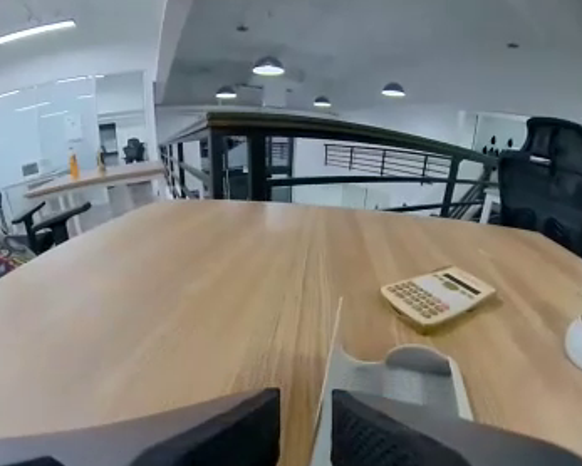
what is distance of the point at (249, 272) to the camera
32.5 centimetres
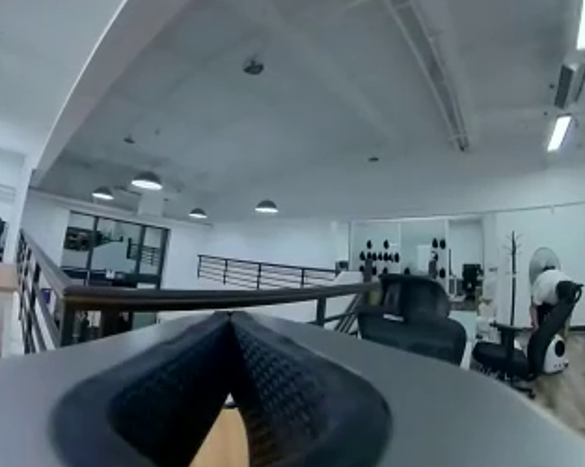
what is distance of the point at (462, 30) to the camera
226.4 centimetres
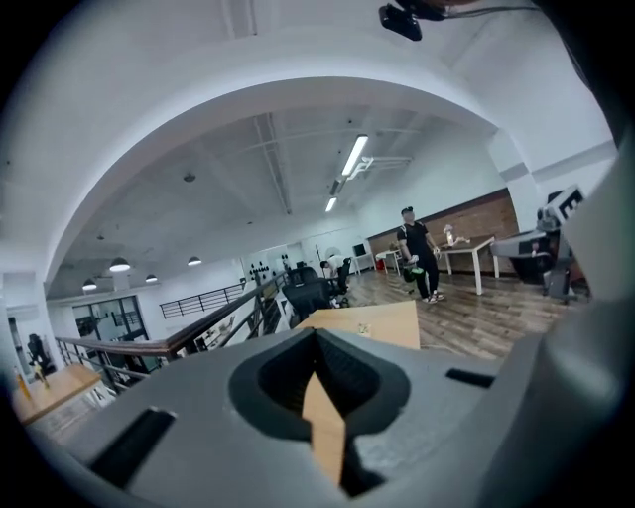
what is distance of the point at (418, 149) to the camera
248.4 centimetres
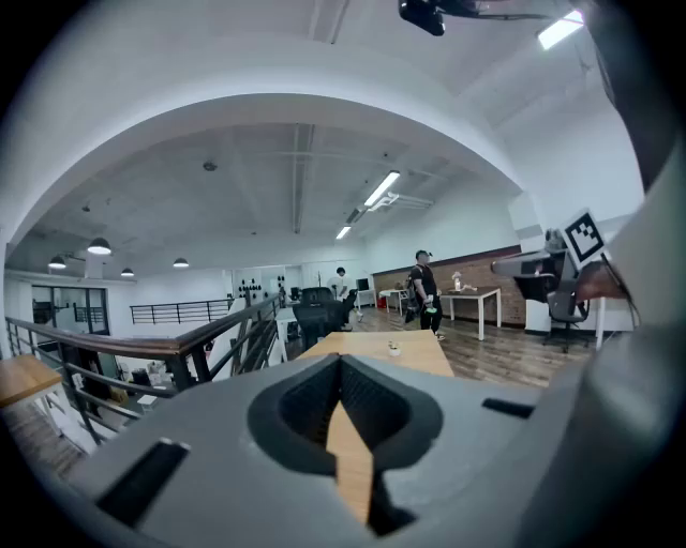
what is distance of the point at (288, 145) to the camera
218.2 centimetres
